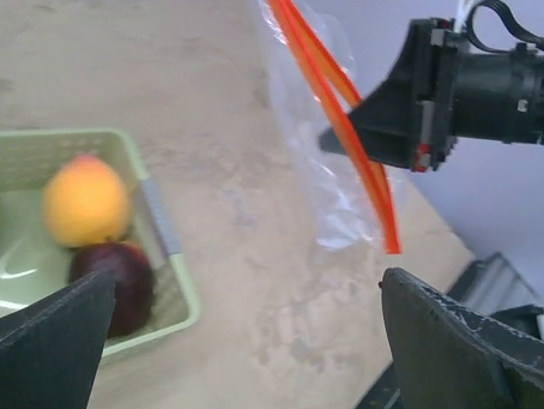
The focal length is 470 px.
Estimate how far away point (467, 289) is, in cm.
71.7
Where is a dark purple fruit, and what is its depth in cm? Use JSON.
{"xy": [124, 259], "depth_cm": 39.1}
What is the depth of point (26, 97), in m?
0.521
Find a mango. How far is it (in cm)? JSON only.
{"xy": [86, 199], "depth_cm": 40.0}
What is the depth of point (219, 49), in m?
0.747
